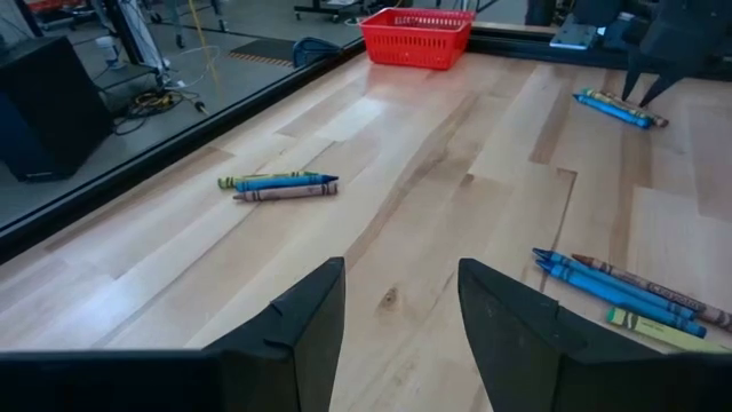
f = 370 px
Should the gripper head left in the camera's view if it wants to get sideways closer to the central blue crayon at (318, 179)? yes
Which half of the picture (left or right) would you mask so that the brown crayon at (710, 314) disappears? right
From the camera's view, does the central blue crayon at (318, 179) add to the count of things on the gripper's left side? yes
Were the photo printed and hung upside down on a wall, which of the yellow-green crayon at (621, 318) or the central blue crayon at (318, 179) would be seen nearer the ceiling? the yellow-green crayon
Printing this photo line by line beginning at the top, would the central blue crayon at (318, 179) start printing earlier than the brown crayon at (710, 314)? yes
